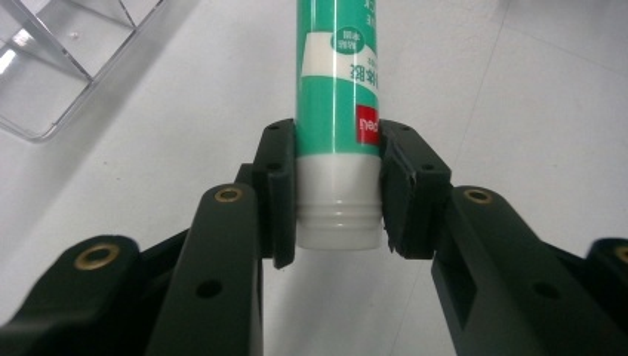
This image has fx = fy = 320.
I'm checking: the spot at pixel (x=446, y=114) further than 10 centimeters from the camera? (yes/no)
yes
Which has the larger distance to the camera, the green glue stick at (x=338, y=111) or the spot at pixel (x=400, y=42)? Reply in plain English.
It's the spot at pixel (x=400, y=42).
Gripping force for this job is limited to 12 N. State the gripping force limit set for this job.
The gripping force limit is 12 N.
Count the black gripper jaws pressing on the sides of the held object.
Two jaws
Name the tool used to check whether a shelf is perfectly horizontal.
A spirit level
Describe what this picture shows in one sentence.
A black gripper holds a green and white glue stick above a pale surface, with part of a clear plastic container at the upper left.
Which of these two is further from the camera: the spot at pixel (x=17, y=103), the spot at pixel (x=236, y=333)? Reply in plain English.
The spot at pixel (x=17, y=103) is further.
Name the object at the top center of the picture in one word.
Gluestick
